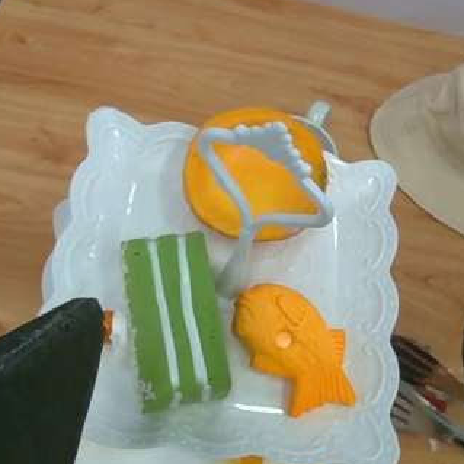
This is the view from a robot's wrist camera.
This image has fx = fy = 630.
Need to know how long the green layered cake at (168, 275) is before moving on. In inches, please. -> Roughly 2.5 in.
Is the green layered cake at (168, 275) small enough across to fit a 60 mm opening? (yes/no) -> Yes.
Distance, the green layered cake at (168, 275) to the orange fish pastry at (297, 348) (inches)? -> Roughly 2.3 in.
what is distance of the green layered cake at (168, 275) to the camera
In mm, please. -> Roughly 241 mm.
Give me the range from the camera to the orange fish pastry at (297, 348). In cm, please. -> Roughly 25.1 cm.
